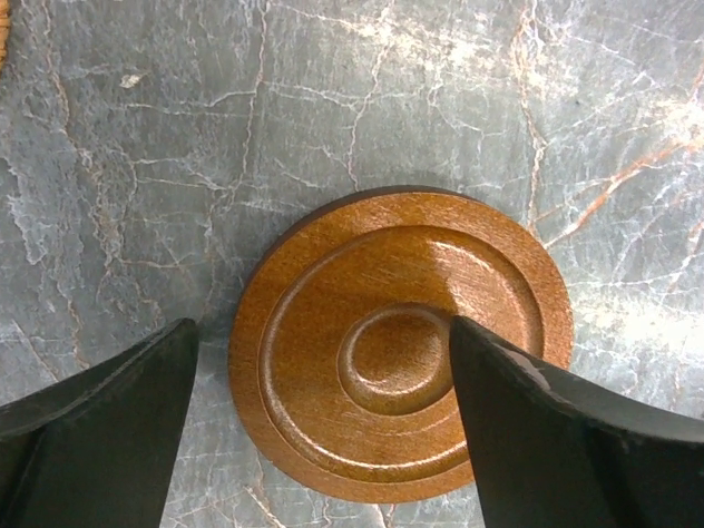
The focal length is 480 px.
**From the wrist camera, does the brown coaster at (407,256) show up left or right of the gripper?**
Right

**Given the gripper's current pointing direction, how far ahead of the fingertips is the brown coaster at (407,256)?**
0.5 inches

